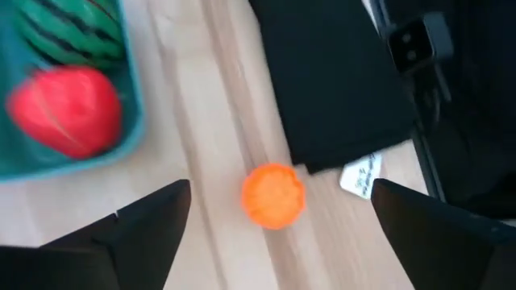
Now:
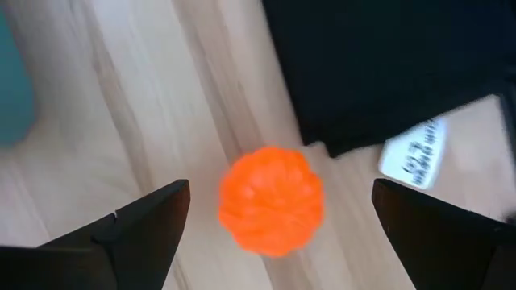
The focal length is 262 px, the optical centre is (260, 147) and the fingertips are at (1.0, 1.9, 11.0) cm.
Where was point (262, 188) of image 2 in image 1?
[267, 186]
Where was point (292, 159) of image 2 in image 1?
[286, 170]
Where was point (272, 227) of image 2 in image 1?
[273, 210]
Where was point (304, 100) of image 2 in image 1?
[295, 138]
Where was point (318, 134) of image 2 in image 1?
[302, 159]
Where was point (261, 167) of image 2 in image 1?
[267, 174]
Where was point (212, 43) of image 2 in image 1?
[242, 105]
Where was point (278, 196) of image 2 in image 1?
[277, 190]
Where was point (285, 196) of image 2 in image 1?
[281, 190]
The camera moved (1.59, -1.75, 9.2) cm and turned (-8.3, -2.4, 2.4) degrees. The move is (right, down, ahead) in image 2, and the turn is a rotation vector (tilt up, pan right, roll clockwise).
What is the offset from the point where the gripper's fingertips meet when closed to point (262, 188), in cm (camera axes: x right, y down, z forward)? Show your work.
Match in image 1: (267, 186)
Lens distortion: small
With the camera's turn undone = (267, 186) rotated by (8.3, 2.4, -2.4) degrees = (279, 147)
Shift in y = 147 - 188 = -41 px
Pixels from centre = 147 - 147 = 0 px
Depth = (focal length * move down - pixels from centre * move ahead) / shift = (262 * (-1.75) - 0 * 9.2) / (-41) = (-458.5 - 0) / (-41) = -458.5 / (-41) = 11.2 cm
Right of the camera = (x - centre x) * depth / focal length = (262 - 260) * 11.2 / 262 = 0.1 cm
Down from the camera = (y - centre y) * depth / focal length = (188 - 147) * 11.2 / 262 = 1.8 cm
Offset = (right, down, depth) - fingertips = (0.1, 1.8, 11.2) - (1.0, 1.9, 11.0) = (-0.9, -0.1, 0.2) cm
If I closed now, would that point be between the fingertips? yes
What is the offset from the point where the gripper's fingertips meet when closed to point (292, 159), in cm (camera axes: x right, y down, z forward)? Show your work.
Match in image 1: (286, 170)
Lens distortion: small
With the camera's turn undone = (286, 170) rotated by (8.3, 2.4, -2.4) degrees = (297, 131)
Shift in y = 131 - 159 = -28 px
Pixels from centre = 131 - 147 = -16 px
Depth = (focal length * move down - pixels from centre * move ahead) / shift = (262 * (-1.75) - (-16) * 9.2) / (-28) = (-458.5 - (-147.2)) / (-28) = -311.3 / (-28) = 11.1 cm
Right of the camera = (x - centre x) * depth / focal length = (292 - 260) * 11.1 / 262 = 1.4 cm
Down from the camera = (y - centre y) * depth / focal length = (159 - 147) * 11.1 / 262 = 0.5 cm
Offset = (right, down, depth) - fingertips = (1.4, 0.5, 11.1) - (1.0, 1.9, 11.0) = (0.4, -1.4, 0.1) cm
If I closed now, would that point be between the fingertips? maybe
